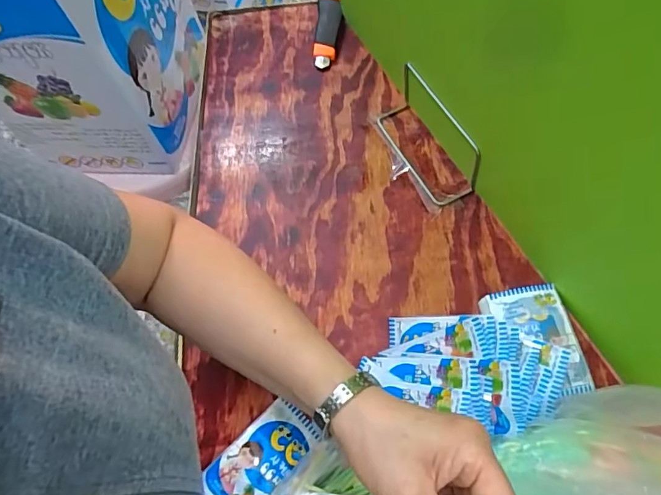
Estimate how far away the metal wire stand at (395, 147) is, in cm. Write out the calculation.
Edge pixels: (407, 62), (438, 210)
Physical span ~ 17.1 cm
Span in the image = sqrt((438 - 407)**2 + (210 - 62)**2) = 151 px
Focal length ~ 490 px
Distance from the camera = focal length * physical span / span in the image = 490 * 17.1 / 151 = 55.5 cm
